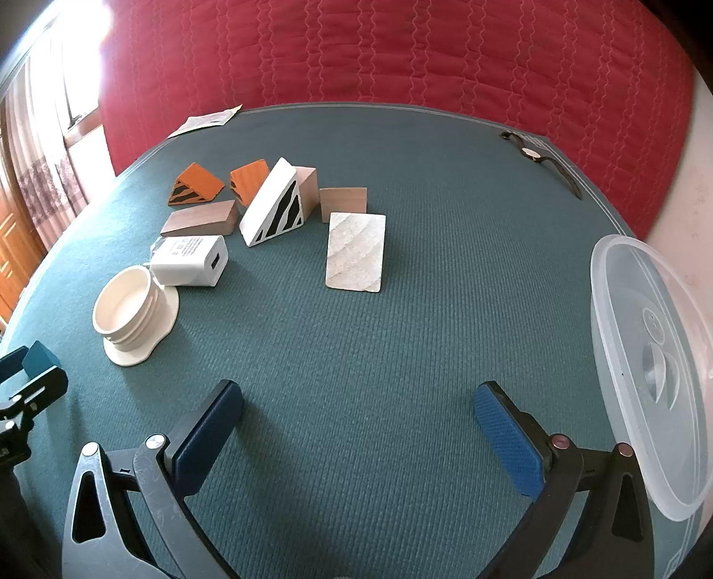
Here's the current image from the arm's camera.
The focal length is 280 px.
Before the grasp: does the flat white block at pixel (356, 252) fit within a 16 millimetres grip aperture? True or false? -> false
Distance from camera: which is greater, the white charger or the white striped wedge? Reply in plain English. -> the white striped wedge
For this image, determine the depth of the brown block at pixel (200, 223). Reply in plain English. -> Around 166 millimetres.
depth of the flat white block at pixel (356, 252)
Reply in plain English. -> Its depth is about 143 millimetres.
